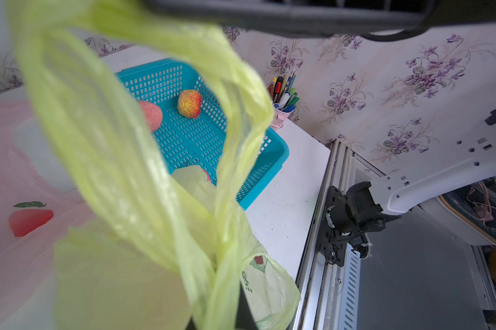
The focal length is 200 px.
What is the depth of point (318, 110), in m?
0.708
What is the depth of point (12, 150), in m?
0.357
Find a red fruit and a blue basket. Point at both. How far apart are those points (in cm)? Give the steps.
Red fruit: at (27, 219), depth: about 31.1 cm
Blue basket: at (189, 140), depth: about 49.6 cm
Gap in the image plane: about 25.8 cm
Depth gap = 49.6 - 31.1 = 18.5 cm
Total distance = sqrt(gap in the image plane^2 + depth gap^2) = sqrt(25.8^2 + 18.5^2) = 31.7 cm
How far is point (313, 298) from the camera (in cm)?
40.2
